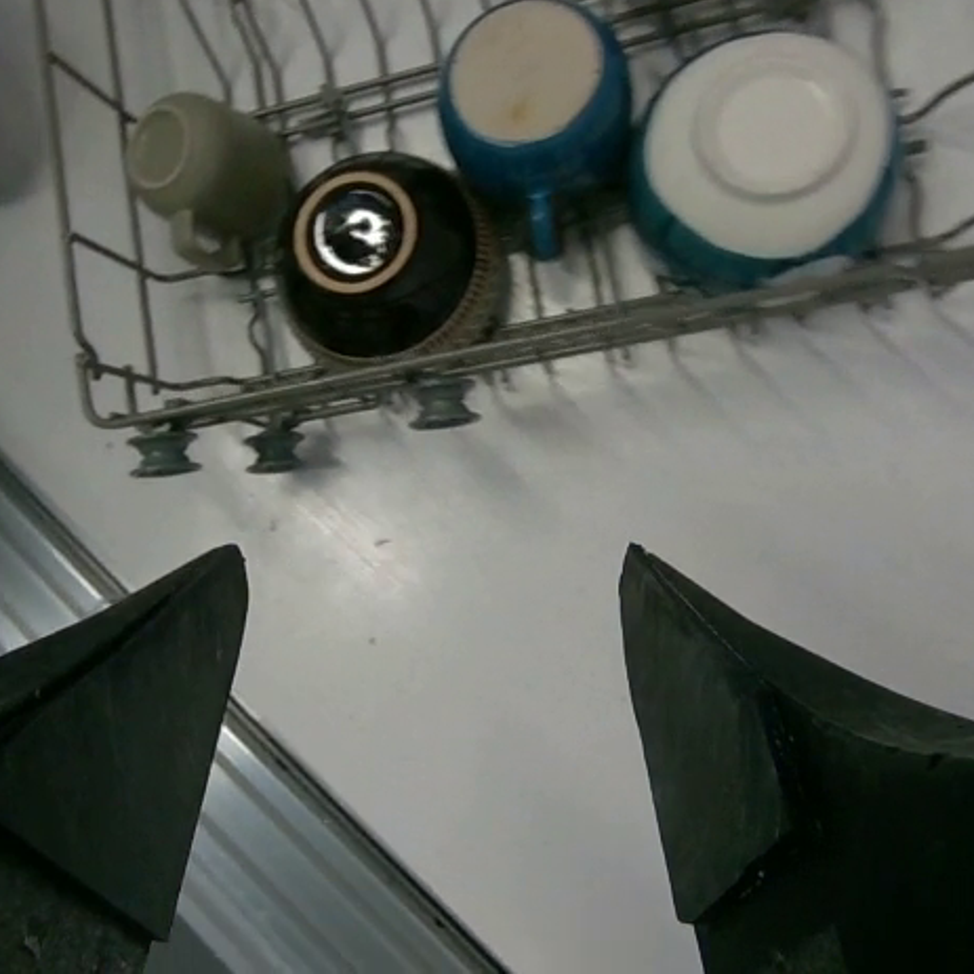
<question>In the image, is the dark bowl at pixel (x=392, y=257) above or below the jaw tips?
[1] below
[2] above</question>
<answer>2</answer>
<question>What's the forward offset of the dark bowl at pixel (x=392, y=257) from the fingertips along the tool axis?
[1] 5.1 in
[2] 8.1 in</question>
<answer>2</answer>
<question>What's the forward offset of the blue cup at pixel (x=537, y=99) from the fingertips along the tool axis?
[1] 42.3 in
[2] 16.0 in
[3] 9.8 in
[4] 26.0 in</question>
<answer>3</answer>
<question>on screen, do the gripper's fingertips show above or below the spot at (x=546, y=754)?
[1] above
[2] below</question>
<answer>1</answer>
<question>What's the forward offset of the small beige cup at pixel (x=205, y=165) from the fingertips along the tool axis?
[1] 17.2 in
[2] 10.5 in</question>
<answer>2</answer>
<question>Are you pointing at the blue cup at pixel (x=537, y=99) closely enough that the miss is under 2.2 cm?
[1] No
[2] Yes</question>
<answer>1</answer>
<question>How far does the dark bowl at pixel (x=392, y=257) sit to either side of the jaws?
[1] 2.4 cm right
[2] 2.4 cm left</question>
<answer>2</answer>
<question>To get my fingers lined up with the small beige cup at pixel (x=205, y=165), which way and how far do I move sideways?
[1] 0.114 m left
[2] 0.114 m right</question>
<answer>1</answer>
